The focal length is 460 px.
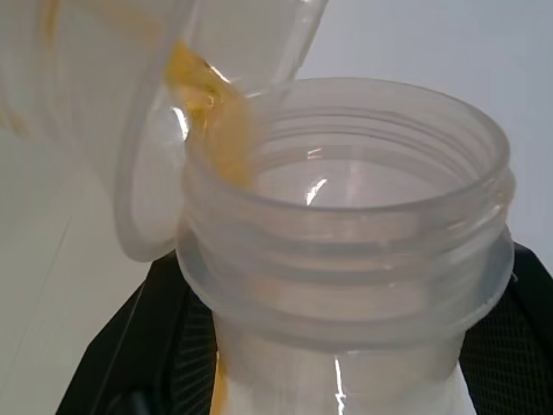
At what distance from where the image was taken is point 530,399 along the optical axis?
2.58 inches

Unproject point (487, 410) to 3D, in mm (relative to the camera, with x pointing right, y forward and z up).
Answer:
(34, 74, -33)

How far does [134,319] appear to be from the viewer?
6.6 cm

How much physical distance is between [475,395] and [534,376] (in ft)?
0.05

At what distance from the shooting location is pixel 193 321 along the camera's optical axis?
0.220 feet

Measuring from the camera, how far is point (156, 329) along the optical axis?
0.06 meters

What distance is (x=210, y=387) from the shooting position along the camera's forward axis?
0.253ft

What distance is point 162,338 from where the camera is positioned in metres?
0.06

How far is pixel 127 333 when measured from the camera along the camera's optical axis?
0.211 ft

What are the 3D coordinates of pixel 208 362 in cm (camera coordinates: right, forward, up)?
(-1.1, 7.4, -2.4)

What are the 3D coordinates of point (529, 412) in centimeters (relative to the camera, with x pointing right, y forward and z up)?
(3.6, 6.6, -2.9)

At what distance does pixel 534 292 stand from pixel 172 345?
5.4cm

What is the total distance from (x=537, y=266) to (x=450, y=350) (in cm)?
2.0

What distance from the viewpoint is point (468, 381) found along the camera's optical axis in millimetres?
80

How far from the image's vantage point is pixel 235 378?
0.09 m
